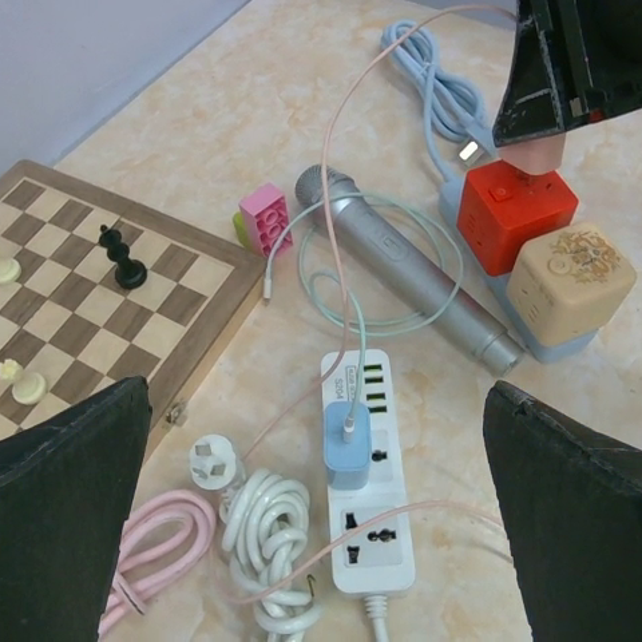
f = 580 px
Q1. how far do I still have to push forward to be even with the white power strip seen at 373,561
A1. 1.2 in ahead.

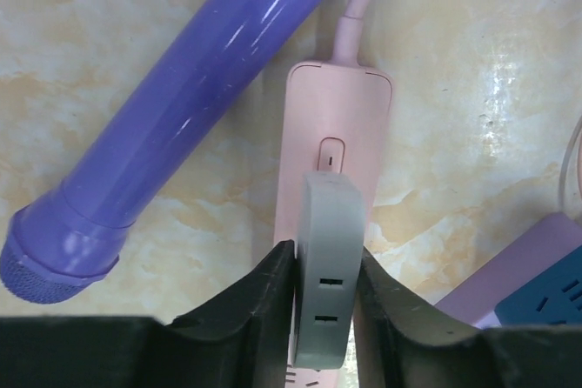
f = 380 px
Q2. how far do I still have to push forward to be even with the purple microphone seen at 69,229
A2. 0.6 in ahead.

